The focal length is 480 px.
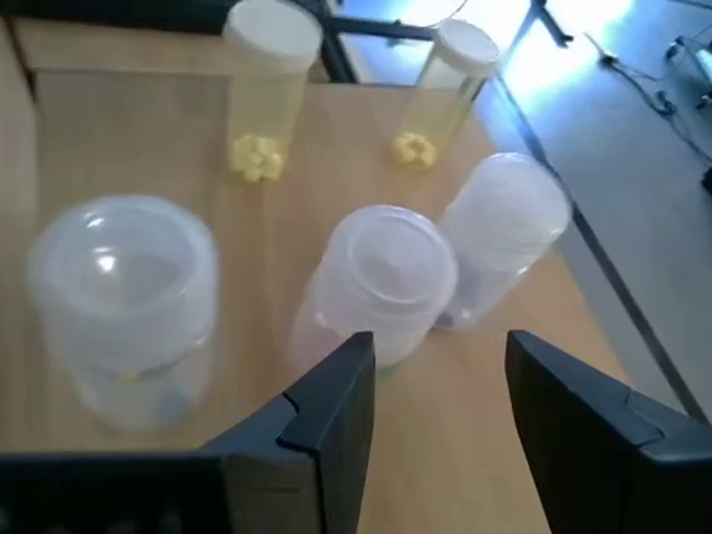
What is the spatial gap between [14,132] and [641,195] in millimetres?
2232

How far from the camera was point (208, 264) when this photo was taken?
0.324 feet

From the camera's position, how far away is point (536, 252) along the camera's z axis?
0.443 ft

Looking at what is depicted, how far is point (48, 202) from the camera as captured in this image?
162mm

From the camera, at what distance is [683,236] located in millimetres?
1922

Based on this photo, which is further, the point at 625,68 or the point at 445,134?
the point at 625,68

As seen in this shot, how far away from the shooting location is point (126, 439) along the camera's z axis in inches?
5.20

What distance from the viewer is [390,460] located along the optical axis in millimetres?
147

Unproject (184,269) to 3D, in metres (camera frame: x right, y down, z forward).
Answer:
(-0.033, 0.000, 0.097)

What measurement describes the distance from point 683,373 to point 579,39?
6.621 feet

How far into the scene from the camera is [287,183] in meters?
0.19

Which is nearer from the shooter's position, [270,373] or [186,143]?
[270,373]

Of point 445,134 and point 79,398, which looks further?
point 445,134

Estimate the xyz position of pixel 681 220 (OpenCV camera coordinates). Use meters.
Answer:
(1.438, -0.206, 1.983)

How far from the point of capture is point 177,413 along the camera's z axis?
13.8 centimetres

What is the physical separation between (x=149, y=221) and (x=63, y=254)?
0.051 feet

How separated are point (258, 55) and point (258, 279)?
7.1 cm
